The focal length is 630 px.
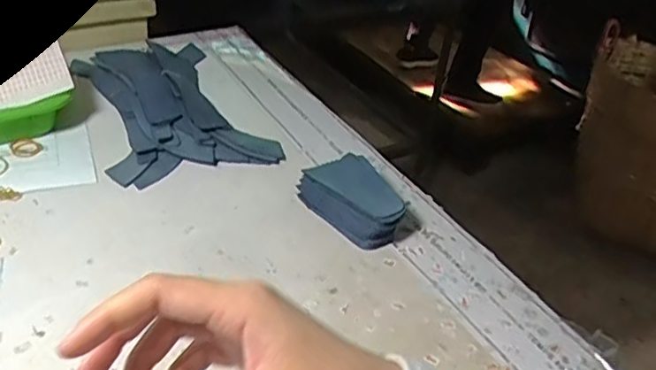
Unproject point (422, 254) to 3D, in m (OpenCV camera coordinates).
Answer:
(0.079, 0.058, 0.526)

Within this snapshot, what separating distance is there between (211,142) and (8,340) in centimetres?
26.4

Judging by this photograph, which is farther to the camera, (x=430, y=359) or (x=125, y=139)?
(x=125, y=139)

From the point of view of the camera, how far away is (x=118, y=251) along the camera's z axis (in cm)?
50.4

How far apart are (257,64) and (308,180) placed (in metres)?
0.271

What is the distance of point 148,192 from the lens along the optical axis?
0.569m

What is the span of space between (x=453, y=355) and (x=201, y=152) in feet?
1.013

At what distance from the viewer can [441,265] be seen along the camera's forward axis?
0.513 m

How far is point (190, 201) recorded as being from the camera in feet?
1.850

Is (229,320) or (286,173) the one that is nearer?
(229,320)

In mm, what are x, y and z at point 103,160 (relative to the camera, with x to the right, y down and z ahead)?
(-213, -23, 594)

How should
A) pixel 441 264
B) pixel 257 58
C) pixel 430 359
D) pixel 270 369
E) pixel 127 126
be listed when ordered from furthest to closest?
pixel 257 58, pixel 127 126, pixel 441 264, pixel 430 359, pixel 270 369

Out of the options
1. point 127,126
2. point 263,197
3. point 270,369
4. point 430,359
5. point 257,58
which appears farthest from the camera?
point 257,58

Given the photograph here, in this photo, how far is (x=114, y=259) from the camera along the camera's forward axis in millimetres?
496

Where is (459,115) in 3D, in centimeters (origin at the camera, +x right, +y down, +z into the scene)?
(48.6, -25.7, 231.9)

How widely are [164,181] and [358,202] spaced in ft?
0.619

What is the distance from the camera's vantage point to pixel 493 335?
46.1 cm

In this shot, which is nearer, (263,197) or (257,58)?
(263,197)

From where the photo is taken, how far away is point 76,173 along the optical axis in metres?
0.573

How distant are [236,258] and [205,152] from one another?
0.466 ft

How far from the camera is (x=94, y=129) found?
2.072 ft

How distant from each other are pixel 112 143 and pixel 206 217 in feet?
0.471

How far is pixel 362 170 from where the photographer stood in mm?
557
